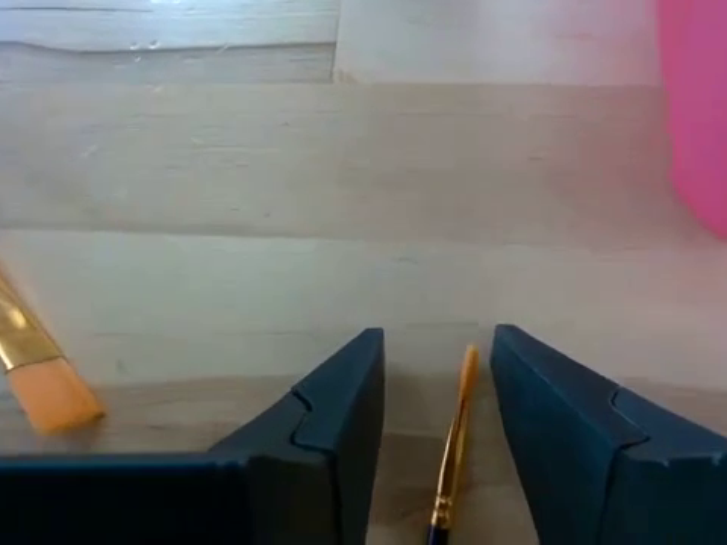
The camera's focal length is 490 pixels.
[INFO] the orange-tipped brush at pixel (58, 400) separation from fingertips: 88 millimeters
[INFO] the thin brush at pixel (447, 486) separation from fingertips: 28 millimeters
